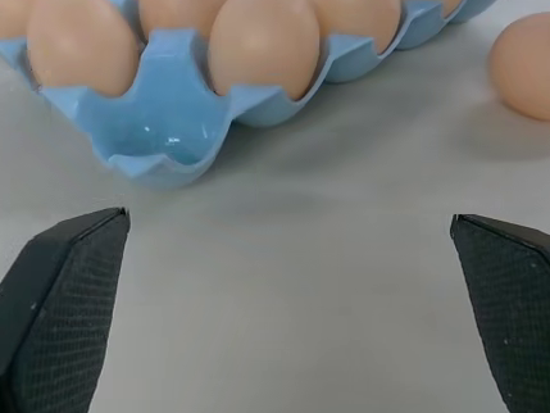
- Could you estimate how far the spot at (422, 92) is from the camera in millimeters? Roughly is fine.
- 209 mm
- Give the depth of the spot at (260, 148) relative to the camera. Measure in millimeters. Roughly is fine.
- 187 mm
- In terms of distance to the camera, which is greater: the spot at (536, 175) or the spot at (81, 259)?
- The spot at (536, 175)
- How much distance separates the camera from the spot at (214, 204) in millimeters? Roughly is fine.
- 168 mm
- depth from camera for the spot at (85, 86)
Measure in millimeters. Roughly is fine.
- 153 mm
- Find the distance between the spot at (81, 259) and the spot at (422, 92). Measure in millimeters. Roughly is fine.
- 170 mm
- From where this photo was taken, how far away is the spot at (183, 7) in millimeters? Roughly is fine.
- 177 mm
